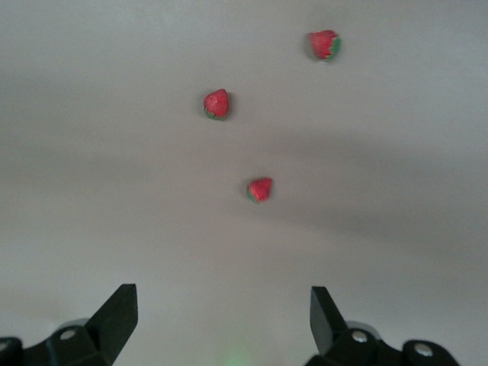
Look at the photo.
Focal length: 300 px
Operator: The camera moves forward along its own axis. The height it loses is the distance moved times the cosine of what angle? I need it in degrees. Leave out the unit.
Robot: 22
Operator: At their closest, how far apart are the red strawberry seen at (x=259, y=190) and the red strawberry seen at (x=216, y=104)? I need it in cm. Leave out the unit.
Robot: 9.7
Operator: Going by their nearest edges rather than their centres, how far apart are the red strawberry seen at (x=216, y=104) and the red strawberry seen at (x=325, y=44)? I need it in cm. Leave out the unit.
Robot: 11.1
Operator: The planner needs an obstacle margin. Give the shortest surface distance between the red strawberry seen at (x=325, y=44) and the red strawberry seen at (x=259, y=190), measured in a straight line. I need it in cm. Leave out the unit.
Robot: 16.3
